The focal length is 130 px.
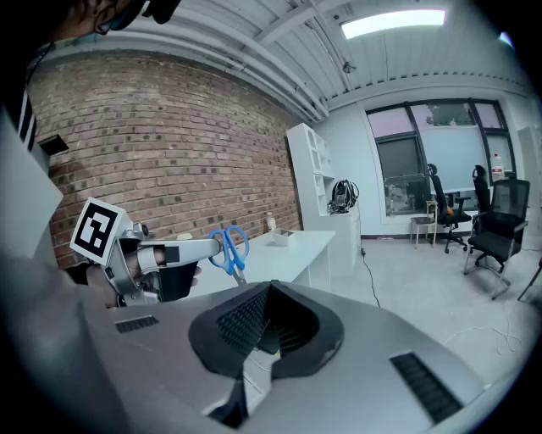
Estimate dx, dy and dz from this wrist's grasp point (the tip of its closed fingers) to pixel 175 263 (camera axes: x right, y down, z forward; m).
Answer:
(-0.107, 0.001, 0.020)

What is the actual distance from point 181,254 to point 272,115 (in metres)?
1.87

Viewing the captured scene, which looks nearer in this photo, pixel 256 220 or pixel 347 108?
pixel 256 220

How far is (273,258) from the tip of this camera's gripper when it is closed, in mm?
531

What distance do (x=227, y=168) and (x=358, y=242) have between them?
6.844ft

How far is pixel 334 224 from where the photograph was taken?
136.9 cm

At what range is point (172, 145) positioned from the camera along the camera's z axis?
63.3 cm

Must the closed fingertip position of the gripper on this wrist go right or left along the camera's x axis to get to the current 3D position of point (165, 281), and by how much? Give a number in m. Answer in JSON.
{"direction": "left", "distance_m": 0.142}

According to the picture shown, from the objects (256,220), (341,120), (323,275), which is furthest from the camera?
(341,120)

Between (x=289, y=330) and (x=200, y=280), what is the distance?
57.9cm

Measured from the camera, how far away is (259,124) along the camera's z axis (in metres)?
1.23

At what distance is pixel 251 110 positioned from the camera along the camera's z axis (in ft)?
3.73

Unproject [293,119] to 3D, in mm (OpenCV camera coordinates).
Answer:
(364, -1659, 1828)

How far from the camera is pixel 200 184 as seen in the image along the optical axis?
0.78m

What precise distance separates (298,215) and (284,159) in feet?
2.46

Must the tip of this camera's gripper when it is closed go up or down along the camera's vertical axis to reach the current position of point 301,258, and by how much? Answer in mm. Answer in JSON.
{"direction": "down", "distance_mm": 137}

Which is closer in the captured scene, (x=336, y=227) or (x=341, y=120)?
(x=336, y=227)

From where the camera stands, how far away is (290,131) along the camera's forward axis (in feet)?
4.81

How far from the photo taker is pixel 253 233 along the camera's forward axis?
1110mm

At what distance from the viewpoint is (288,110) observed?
1736 millimetres

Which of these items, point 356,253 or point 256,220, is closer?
point 256,220

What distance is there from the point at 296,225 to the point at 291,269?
1188 mm

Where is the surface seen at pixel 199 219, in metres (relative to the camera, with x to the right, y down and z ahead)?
(-0.476, 0.010, 0.776)

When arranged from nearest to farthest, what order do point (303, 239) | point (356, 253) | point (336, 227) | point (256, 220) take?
point (303, 239), point (256, 220), point (336, 227), point (356, 253)

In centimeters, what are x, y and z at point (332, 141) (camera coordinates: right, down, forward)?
(123.4, -154.4, 224.7)

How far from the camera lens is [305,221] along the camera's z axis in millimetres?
1615

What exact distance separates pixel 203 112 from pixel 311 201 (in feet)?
4.61
